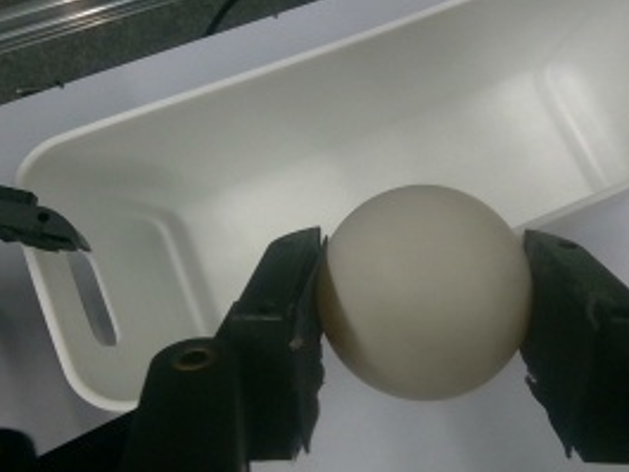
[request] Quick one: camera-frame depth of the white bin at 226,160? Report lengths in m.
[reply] 0.249 meters from the camera.
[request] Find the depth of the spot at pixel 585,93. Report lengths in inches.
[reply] Roughly 11.0 inches from the viewpoint.
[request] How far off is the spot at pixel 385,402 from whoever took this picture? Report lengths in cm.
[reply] Its depth is about 25.3 centimeters.
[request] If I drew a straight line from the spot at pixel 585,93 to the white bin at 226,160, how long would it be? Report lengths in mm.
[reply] Around 201 millimeters.
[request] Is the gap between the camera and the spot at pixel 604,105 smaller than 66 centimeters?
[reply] yes
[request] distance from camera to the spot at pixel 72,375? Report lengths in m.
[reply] Its depth is about 0.167 meters.
